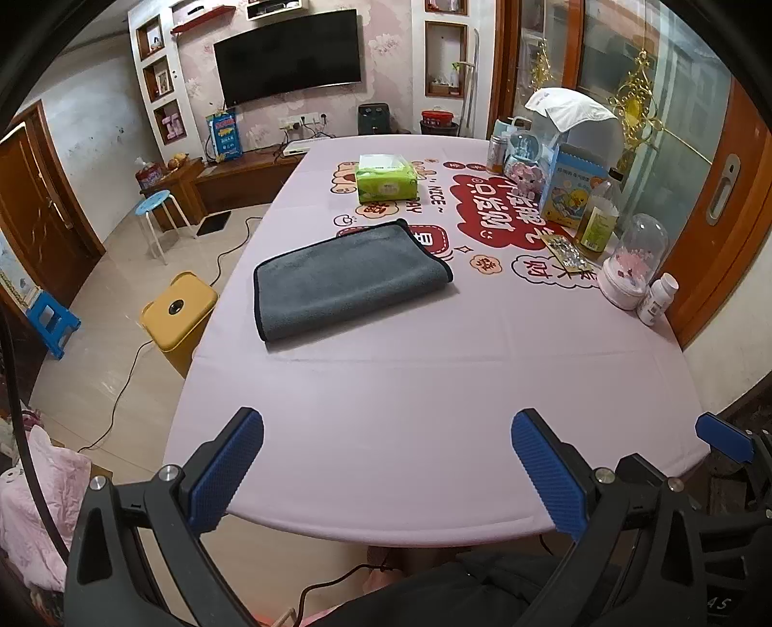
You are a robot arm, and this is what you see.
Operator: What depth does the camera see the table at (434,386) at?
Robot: Somewhere near 361 millimetres.
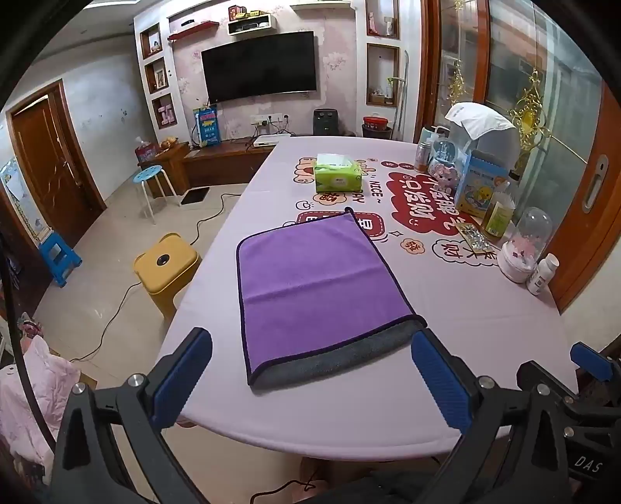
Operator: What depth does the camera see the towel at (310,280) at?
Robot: Somewhere near 449 millimetres.
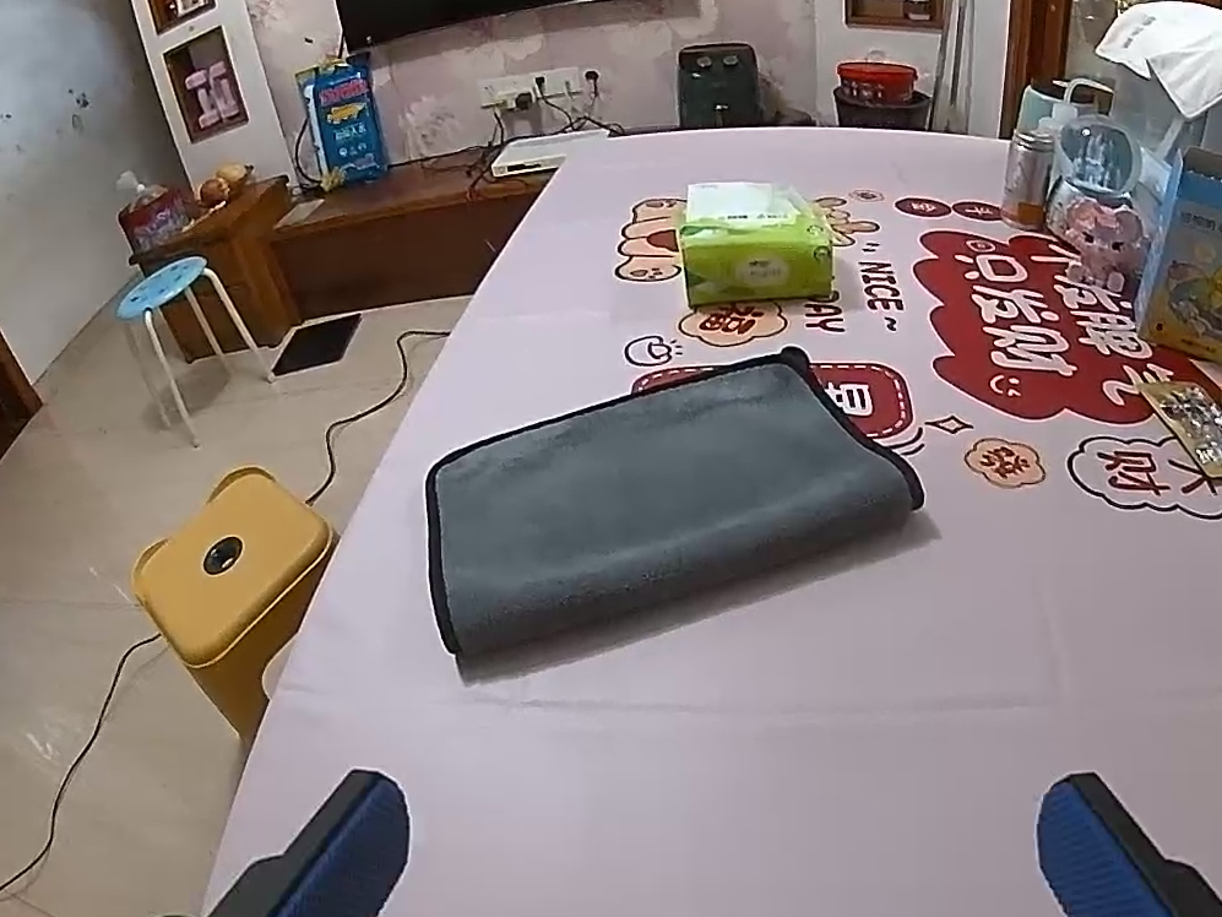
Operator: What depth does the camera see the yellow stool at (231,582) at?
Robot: Somewhere near 885 millimetres.
